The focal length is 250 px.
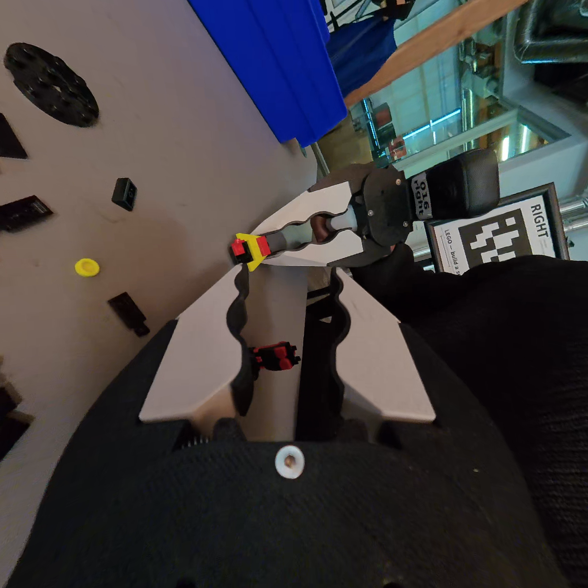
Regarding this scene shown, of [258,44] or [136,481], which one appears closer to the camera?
[136,481]

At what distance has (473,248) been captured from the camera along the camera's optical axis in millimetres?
741

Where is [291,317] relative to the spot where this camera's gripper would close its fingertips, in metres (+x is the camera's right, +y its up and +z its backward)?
(-0.002, -0.039, -0.111)

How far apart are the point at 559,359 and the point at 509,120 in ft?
14.062

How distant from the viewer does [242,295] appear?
10.7 centimetres

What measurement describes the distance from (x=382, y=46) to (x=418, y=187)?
6.217 ft

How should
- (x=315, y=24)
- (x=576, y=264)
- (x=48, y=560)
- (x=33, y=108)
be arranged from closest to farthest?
(x=48, y=560), (x=33, y=108), (x=315, y=24), (x=576, y=264)

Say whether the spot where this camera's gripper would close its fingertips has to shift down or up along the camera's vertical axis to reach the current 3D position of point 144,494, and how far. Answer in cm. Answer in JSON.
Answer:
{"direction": "down", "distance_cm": 5.1}

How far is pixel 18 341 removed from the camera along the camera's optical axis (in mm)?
85

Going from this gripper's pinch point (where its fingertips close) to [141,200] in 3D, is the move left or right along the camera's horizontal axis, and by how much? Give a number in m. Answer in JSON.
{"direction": "left", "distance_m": 0.087}

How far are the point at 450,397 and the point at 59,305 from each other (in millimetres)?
140

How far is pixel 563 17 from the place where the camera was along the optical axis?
2.267 metres

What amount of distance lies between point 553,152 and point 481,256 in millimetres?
2656

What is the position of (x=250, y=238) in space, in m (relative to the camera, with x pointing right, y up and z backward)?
(-0.035, 0.045, -0.198)

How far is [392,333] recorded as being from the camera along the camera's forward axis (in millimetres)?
88

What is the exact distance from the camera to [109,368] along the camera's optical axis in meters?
0.106

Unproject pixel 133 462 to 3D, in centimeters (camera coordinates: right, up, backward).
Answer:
(-3.5, -3.7, -5.3)

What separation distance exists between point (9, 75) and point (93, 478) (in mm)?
156

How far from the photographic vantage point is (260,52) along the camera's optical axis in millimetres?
269

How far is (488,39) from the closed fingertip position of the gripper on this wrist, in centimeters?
575.2

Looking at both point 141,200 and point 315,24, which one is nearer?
point 141,200

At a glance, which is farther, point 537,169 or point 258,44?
point 537,169

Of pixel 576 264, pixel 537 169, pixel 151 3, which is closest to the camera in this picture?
pixel 151 3

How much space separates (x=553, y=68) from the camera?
108.38 inches

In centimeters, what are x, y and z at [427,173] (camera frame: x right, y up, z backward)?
(11.1, 10.0, -20.4)

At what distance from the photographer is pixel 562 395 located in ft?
0.583

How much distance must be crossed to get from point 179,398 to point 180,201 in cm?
14.2
